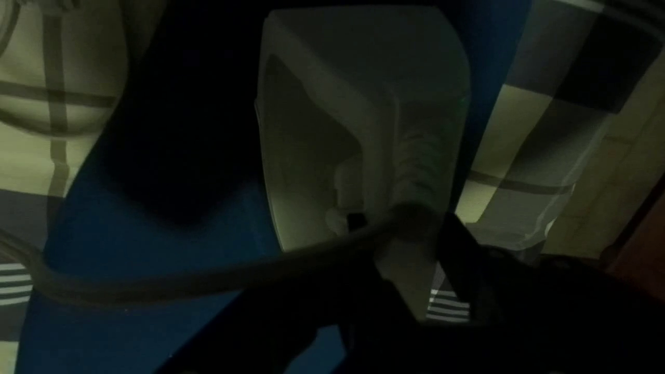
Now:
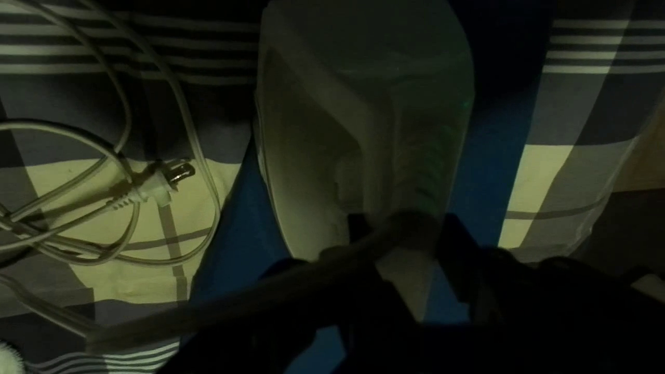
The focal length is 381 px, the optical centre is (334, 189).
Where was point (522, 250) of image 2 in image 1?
[480, 227]
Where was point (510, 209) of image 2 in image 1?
[474, 168]
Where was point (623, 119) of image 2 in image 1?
[605, 80]
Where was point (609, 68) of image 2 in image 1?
[603, 7]
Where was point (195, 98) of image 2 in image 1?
out of view
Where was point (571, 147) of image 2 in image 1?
[550, 100]
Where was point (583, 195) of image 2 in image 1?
[552, 170]
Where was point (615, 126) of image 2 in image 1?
[596, 87]
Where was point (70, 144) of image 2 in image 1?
out of view
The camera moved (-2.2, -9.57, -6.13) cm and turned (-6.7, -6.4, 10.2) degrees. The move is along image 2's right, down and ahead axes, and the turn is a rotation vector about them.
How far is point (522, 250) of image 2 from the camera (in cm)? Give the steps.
In image 1: (480, 227)
Lens distortion: small
Corrected for the turn = (480, 227) rotated by (6.7, 6.4, -10.2) degrees = (532, 152)
Disparity in y = 152 - 250 = -98 px
Pixels from centre = 152 - 189 = -37 px
Depth = (focal length * move down - pixels from centre * move ahead) / disparity = (381 * (-9.57) - (-37) * (-6.13)) / (-98) = (-3646.17 - 226.81) / (-98) = -3872.98 / (-98) = 39.5 cm
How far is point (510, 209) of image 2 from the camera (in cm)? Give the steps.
In image 1: (474, 168)
Lens distortion: small
Corrected for the turn = (474, 168) rotated by (6.7, 6.4, -10.2) degrees = (517, 91)
Disparity in y = 91 - 209 = -118 px
Pixels from centre = 91 - 189 = -98 px
Depth = (focal length * move down - pixels from centre * move ahead) / disparity = (381 * (-9.57) - (-98) * (-6.13)) / (-118) = (-3646.17 - 600.74) / (-118) = -4246.91 / (-118) = 36.0 cm
